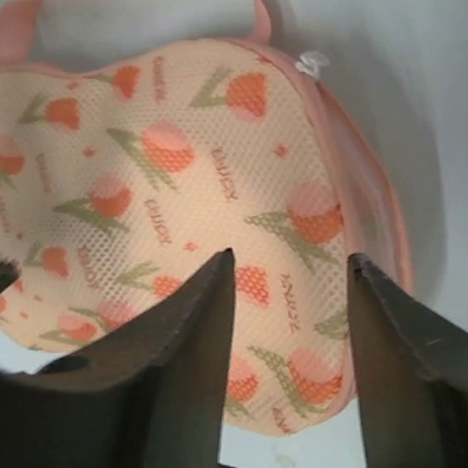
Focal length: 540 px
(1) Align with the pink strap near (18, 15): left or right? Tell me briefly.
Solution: Left, judging by the image.
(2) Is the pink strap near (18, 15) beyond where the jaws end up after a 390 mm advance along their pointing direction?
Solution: no
